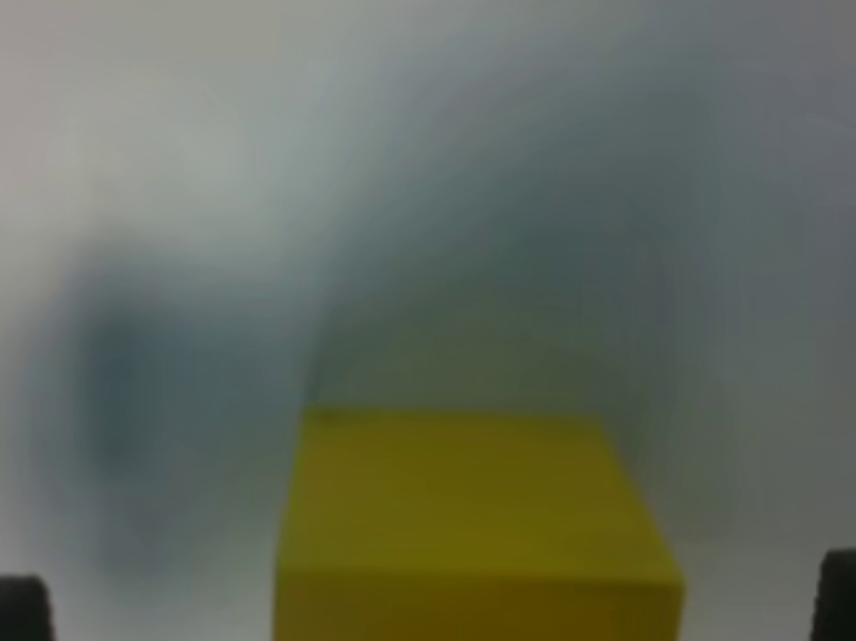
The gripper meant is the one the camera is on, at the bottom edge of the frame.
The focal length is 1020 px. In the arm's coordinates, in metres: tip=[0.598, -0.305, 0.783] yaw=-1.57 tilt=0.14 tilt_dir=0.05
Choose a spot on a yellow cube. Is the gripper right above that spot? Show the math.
Yellow cube: at (473, 589)
Where the gripper would land: (411, 609)
Offset right in the image: about 0.005 m
Offset up in the image: about 0.012 m
Image right, in the arm's axes = (cos(yaw), sin(yaw)) = (cos(-1.57), sin(-1.57)) = (0.001, -1.000)
Image up, in the arm's axes = (-sin(yaw), cos(yaw)) = (1.000, 0.001)
Move = offset right * image right + offset up * image up = 0.005 * (0.001, -1.000) + 0.012 * (1.000, 0.001) = (0.012, -0.005) m
New position = tip + move = (0.598, -0.305) + (0.012, -0.005) = (0.610, -0.310) m
Distance to move = sqrt(0.012^2 + (-0.005)^2) = 0.013 m
Lined up (within 0.02 m)? 0.013 < 0.02, so yes
